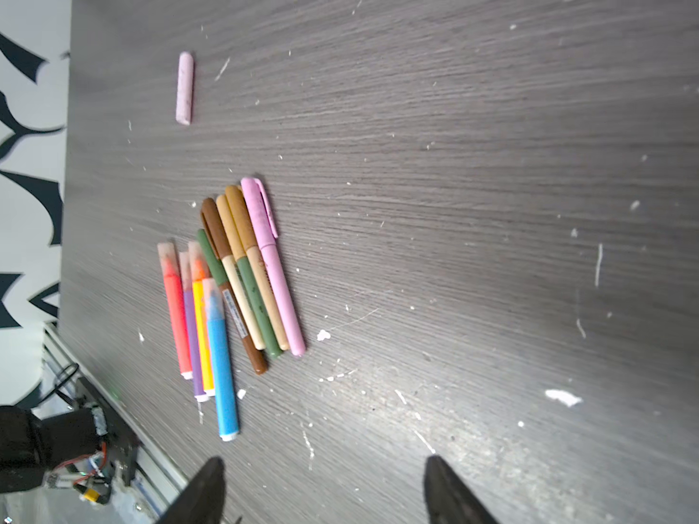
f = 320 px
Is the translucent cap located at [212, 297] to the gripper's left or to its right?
Left.
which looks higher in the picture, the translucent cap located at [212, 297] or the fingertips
The translucent cap located at [212, 297].
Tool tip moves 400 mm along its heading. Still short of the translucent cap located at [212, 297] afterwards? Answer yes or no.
No.
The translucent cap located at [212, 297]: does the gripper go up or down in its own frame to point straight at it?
Down.
